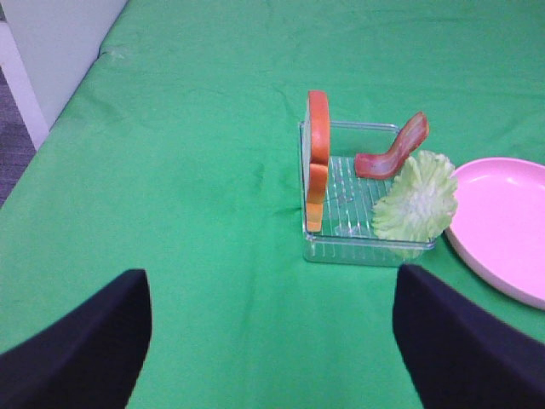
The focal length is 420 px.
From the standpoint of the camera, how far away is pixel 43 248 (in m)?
0.437

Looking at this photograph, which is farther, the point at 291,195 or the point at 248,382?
the point at 291,195

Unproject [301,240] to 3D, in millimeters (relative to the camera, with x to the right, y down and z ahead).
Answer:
(34, 61, 470)

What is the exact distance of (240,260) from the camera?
446mm

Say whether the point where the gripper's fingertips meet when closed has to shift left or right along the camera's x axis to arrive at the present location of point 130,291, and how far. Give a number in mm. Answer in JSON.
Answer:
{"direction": "left", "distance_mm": 34}

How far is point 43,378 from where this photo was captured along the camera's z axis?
0.221 feet

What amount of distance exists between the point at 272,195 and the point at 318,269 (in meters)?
0.114

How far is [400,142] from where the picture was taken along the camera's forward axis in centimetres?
52.9

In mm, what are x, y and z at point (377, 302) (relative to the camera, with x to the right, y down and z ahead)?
(107, 117, 425)

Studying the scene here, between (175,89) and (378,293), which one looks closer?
(378,293)

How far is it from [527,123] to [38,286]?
70.4 cm

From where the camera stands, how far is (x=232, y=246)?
45.8cm

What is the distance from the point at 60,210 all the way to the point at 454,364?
0.473 m

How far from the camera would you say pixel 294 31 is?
0.820 metres

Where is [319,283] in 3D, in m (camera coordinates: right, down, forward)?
(0.050, 0.101, 0.435)

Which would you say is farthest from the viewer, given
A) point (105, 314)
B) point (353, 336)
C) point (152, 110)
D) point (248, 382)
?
point (152, 110)

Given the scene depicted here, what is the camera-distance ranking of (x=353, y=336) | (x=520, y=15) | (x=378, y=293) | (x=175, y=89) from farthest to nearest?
1. (x=520, y=15)
2. (x=175, y=89)
3. (x=378, y=293)
4. (x=353, y=336)

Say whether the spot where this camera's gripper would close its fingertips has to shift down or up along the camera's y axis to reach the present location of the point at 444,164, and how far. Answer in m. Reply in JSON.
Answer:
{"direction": "up", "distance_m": 0.054}

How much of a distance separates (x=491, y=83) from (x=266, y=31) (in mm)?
419

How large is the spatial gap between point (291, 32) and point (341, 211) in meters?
0.455

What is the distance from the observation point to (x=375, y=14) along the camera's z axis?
90.3 centimetres

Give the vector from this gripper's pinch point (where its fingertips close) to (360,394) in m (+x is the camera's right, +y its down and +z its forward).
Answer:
(0.077, 0.147, 0.242)

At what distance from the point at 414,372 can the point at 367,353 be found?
0.303 metres

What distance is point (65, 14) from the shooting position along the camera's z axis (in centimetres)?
58.7

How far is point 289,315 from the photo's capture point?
40.8cm

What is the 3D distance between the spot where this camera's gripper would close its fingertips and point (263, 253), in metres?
0.336

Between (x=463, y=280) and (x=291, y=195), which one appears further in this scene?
(x=291, y=195)
